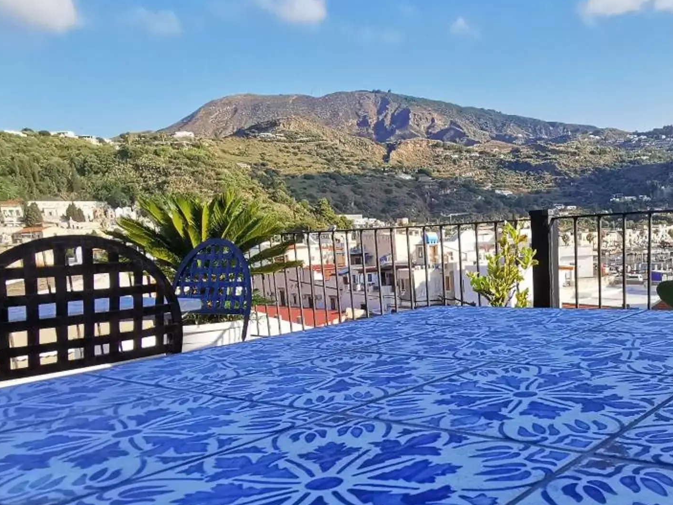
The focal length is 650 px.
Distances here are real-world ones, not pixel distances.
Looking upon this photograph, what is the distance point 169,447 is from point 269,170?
26.1 m

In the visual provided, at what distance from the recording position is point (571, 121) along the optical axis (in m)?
38.1

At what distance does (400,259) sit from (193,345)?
581 inches

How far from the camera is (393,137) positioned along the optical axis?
3916cm

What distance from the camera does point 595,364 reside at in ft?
3.10

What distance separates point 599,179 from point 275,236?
12333 mm

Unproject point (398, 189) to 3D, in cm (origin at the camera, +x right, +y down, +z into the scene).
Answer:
(230, -214, 2349)

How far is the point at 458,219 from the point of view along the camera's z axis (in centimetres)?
632

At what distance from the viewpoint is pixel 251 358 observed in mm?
1227

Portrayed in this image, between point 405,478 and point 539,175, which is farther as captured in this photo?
point 539,175

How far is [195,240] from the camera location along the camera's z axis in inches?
271

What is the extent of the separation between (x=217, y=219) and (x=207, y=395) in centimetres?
612

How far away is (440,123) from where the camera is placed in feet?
133

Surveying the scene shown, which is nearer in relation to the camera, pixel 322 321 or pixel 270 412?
pixel 270 412

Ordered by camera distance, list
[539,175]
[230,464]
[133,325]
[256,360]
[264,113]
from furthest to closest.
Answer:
[264,113] → [539,175] → [133,325] → [256,360] → [230,464]

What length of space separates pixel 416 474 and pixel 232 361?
2.25 ft

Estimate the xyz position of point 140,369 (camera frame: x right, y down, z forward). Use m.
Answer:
(-0.34, 0.21, 1.24)

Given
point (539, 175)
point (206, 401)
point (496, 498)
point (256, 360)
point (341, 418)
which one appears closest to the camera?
point (496, 498)

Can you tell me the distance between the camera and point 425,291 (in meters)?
7.03

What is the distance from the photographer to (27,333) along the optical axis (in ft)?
5.41

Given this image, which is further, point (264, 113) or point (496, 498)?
point (264, 113)

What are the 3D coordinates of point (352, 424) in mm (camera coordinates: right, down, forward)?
(19, 200, 749)

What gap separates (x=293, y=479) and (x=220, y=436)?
0.19 metres
